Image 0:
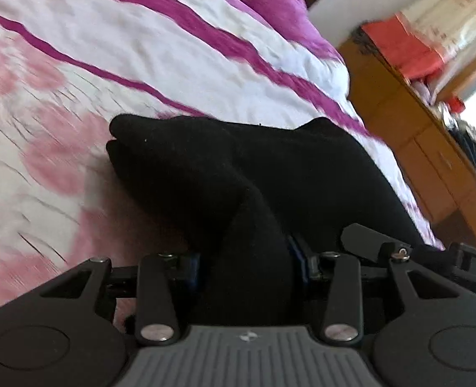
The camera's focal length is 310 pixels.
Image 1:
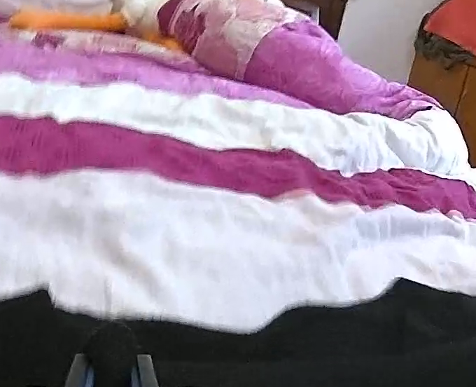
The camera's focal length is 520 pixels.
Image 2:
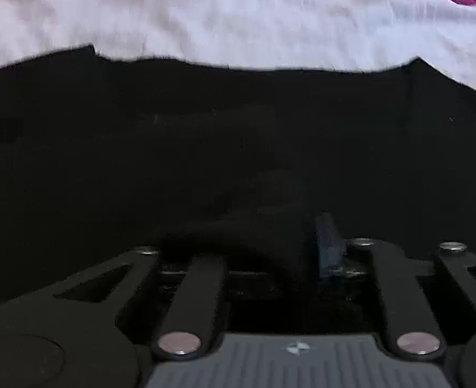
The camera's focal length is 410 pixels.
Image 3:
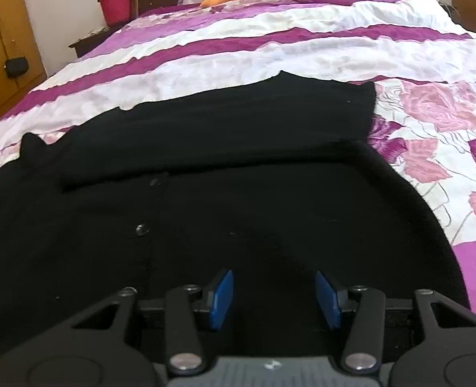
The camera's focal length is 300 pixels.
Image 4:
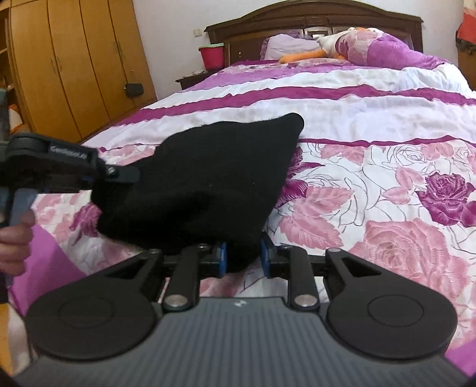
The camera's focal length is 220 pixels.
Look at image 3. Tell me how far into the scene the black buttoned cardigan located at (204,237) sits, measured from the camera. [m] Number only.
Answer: 0.22
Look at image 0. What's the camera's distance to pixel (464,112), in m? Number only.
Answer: 1.91
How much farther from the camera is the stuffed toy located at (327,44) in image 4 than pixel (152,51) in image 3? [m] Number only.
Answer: 0.46
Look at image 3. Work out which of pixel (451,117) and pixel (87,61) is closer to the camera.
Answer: pixel (451,117)
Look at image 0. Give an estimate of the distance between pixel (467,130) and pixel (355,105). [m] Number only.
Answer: 0.86
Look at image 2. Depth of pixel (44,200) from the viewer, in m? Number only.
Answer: 0.17
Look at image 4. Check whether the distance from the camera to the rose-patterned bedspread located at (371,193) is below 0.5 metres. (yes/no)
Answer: yes
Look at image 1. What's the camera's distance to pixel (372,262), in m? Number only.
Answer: 0.44
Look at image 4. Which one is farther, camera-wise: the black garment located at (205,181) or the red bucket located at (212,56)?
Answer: red bucket
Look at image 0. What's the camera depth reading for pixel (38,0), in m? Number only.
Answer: 0.25
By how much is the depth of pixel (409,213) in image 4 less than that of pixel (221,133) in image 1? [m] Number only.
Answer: 0.54
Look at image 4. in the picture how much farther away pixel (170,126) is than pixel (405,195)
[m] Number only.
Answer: 0.32
